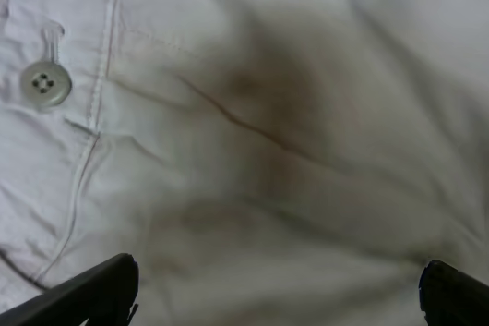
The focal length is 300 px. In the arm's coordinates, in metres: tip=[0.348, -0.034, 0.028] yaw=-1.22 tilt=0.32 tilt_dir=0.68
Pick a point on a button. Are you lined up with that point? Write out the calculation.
Button: pixel (45, 81)
Where the gripper would land: (285, 241)
Gap right in the picture ~ -0.105 m
Gap up in the picture ~ 0.064 m
Picture right, in the arm's axes = (cos(yaw), sin(yaw)) = (cos(-1.22), sin(-1.22)) = (0.344, -0.939)
Picture up, in the arm's axes = (-sin(yaw), cos(yaw)) = (0.939, 0.344)
Move = gap right * picture right + gap up * picture up = -0.105 * (0.344, -0.939) + 0.064 * (0.939, 0.344) = (0.024, 0.121) m
Target = tip + move = (0.348, -0.034) + (0.024, 0.121) = (0.372, 0.087) m
Distance to move = sqrt(0.024**2 + 0.121**2) = 0.123 m
Lined up (within 0.02 m)? 0.123 >= 0.02, so no
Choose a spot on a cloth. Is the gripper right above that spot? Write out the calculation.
Cloth: pixel (293, 146)
Where the gripper would land: (285, 241)
Gap right in the picture ~ 0.002 m
Gap up in the picture ~ 0.039 m
Picture right, in the arm's axes = (cos(yaw), sin(yaw)) = (cos(-1.22), sin(-1.22)) = (0.344, -0.939)
Picture up, in the arm's axes = (-sin(yaw), cos(yaw)) = (0.939, 0.344)
Move = gap right * picture right + gap up * picture up = 0.002 * (0.344, -0.939) + 0.039 * (0.939, 0.344) = (0.037, 0.012) m
Target = tip + move = (0.348, -0.034) + (0.037, 0.012) = (0.385, -0.022) m
Distance to move = sqrt(0.037**2 + 0.012**2) = 0.039 m
Lined up (within 0.02 m)? 0.039 >= 0.02, so no
